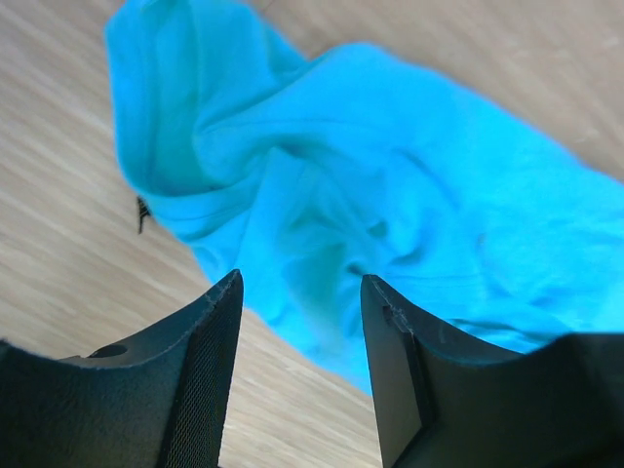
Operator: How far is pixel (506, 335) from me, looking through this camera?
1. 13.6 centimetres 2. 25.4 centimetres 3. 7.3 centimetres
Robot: 2
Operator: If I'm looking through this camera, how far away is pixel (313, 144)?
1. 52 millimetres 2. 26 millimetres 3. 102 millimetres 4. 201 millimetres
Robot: 4
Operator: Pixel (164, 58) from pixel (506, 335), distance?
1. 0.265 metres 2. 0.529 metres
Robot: 1
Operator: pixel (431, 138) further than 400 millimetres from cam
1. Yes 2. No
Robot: 2
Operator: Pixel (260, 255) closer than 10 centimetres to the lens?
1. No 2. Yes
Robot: 1
